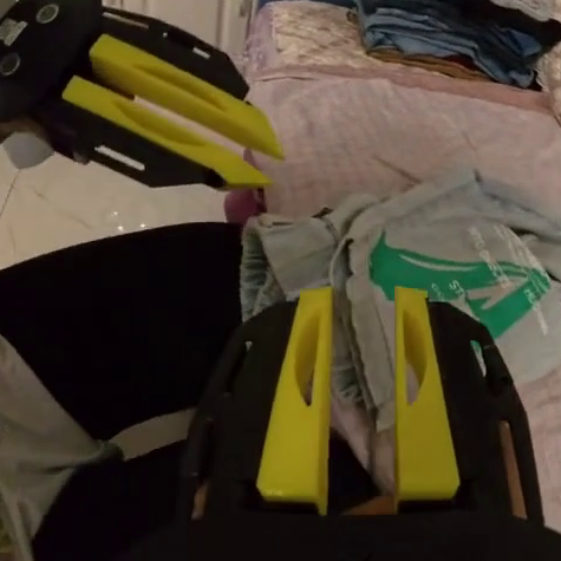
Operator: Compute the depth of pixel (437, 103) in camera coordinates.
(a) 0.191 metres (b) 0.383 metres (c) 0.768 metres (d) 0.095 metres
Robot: c
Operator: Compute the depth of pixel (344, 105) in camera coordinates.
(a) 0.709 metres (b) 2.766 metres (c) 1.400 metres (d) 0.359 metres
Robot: a
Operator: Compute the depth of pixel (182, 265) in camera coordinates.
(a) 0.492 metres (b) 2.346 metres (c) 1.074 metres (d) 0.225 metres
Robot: a
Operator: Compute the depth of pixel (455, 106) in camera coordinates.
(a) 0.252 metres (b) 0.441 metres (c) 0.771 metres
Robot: c
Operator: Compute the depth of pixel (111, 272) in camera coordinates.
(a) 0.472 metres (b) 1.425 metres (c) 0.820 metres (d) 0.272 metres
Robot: a
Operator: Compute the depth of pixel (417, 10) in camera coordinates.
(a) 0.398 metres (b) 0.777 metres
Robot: b
